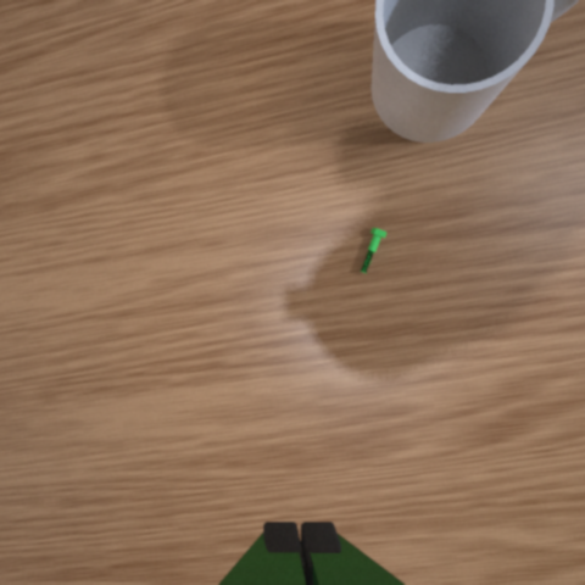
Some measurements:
Q1. How far apart sideways are the gripper tips and the mug at x=451, y=57, and in what direction in inches? Just the number. Use signs: + is left.
A1. -4.0

Q2. Which is nearer the gripper, the bolt at x=372, y=248 or the spot at x=584, y=451?
A2. bolt at x=372, y=248

Q3. Next target the spot at x=198, y=159: what gripper-frame move gets the fingertips there in inches? Just the number. Positive means left and up and forward.
A3. (1.8, 5.6, 8.8)

